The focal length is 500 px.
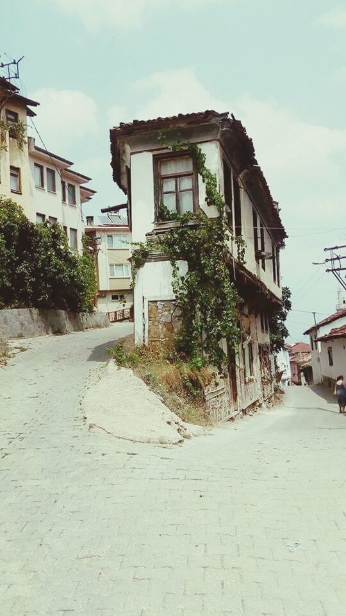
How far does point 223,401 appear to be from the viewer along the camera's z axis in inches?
530

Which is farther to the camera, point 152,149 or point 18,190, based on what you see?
point 18,190

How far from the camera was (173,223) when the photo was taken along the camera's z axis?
1326 centimetres

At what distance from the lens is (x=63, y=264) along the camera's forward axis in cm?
2430

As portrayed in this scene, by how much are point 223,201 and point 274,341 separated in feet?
52.0

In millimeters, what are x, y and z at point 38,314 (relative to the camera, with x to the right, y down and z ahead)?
(-6050, 303, 22625)

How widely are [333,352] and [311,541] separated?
2737 cm

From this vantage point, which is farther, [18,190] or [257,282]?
[18,190]

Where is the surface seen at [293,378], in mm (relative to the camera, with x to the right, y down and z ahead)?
(18857, 11054, 78375)

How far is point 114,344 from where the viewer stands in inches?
728

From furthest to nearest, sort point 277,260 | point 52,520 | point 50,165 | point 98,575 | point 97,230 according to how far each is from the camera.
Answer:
point 97,230 → point 50,165 → point 277,260 → point 52,520 → point 98,575

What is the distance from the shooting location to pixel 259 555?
13.9 feet

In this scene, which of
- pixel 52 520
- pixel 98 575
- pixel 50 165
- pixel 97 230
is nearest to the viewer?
pixel 98 575

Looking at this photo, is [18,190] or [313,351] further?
[313,351]

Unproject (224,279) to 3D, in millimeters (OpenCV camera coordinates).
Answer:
(1292, -714, 12570)

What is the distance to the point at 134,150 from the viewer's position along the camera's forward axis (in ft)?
45.2

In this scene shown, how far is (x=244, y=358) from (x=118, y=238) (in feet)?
99.4

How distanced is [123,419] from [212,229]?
19.4 ft

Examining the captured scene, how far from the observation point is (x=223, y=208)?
42.6ft

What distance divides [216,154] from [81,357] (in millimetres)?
7565

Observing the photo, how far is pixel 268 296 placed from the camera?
18.9 m

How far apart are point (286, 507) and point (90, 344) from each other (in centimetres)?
1479

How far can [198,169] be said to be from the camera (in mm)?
13219
